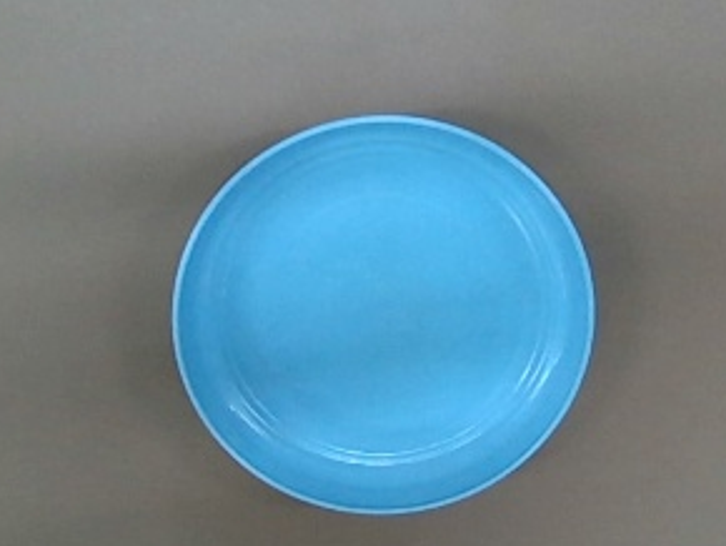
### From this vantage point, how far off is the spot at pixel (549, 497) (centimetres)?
Looks like 51.1 centimetres.

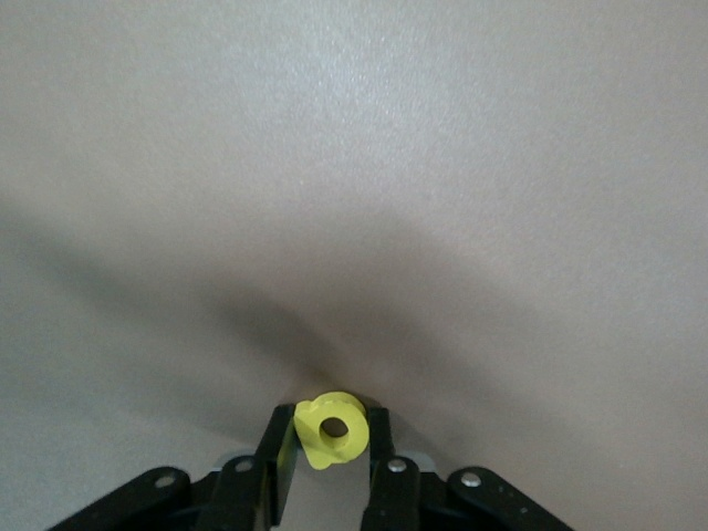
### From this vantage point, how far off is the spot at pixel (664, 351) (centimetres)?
Looks like 15.6 centimetres.

